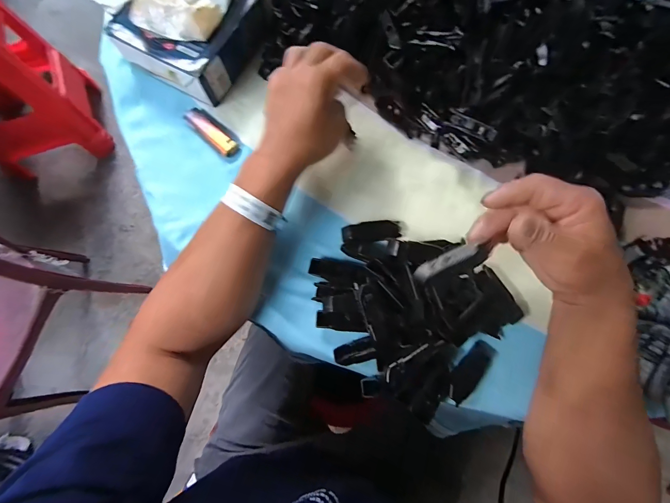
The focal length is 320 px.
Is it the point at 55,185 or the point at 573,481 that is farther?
the point at 55,185

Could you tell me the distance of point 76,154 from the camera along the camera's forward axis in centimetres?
136.6

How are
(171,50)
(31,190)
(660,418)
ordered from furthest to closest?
(31,190)
(171,50)
(660,418)

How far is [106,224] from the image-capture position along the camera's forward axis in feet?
4.041

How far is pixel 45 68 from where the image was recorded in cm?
129.6

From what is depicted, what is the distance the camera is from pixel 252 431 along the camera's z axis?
1.793ft

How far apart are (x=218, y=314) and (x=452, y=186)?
0.302m

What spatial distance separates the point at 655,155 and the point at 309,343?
462 mm

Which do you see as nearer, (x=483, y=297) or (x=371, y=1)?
(x=483, y=297)

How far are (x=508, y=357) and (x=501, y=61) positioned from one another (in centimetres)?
33.1

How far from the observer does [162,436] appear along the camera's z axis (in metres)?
0.261

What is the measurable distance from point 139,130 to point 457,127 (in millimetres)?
393

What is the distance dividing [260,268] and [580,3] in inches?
18.66

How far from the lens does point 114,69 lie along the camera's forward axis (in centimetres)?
44.4

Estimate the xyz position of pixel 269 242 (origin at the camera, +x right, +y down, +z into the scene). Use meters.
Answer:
(-0.068, -0.009, 0.332)

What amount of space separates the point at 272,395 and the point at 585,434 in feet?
1.446

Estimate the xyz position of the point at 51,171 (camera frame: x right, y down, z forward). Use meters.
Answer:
(-1.167, -0.329, 1.332)

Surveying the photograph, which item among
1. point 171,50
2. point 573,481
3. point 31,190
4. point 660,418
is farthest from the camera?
point 31,190

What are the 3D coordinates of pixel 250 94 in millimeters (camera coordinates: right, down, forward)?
(-112, -207, 425)

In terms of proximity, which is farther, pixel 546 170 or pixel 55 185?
pixel 55 185

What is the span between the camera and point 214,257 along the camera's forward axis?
0.992ft

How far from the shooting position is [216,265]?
0.302 metres

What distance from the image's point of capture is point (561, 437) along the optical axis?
11.34 inches
